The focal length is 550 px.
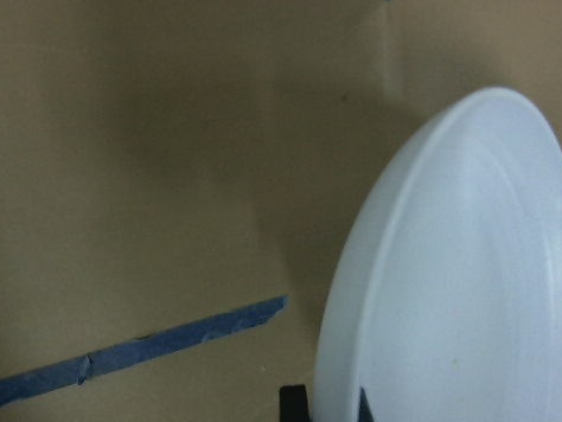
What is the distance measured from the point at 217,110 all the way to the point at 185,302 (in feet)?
0.237

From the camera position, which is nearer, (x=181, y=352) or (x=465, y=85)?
(x=181, y=352)

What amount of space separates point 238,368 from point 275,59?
12.2cm

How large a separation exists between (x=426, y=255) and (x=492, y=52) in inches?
4.45

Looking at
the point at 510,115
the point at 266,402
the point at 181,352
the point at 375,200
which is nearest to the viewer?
the point at 375,200

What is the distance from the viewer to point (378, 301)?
162mm

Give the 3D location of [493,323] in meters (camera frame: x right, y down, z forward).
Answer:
(0.081, 0.043, 0.210)

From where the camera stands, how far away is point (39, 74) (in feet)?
0.559

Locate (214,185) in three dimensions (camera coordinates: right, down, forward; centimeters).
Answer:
(-2.4, -0.9, 20.1)

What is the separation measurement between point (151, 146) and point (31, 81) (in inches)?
1.64

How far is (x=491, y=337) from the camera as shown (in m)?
0.209

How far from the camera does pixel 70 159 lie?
0.179 m

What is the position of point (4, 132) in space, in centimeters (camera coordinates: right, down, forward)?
(-8.5, -2.4, 17.0)

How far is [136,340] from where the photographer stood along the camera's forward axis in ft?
0.664

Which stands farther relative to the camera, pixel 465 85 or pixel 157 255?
pixel 465 85

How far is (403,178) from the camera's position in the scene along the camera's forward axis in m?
0.142

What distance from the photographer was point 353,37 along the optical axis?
21.0 centimetres

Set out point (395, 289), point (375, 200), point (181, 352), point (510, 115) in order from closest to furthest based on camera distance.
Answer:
point (375, 200), point (395, 289), point (510, 115), point (181, 352)

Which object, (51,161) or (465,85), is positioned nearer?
(51,161)

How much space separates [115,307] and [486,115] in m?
0.143

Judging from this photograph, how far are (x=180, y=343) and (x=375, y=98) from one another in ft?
0.401

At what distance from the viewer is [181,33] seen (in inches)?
7.28

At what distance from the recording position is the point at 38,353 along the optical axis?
0.189 meters
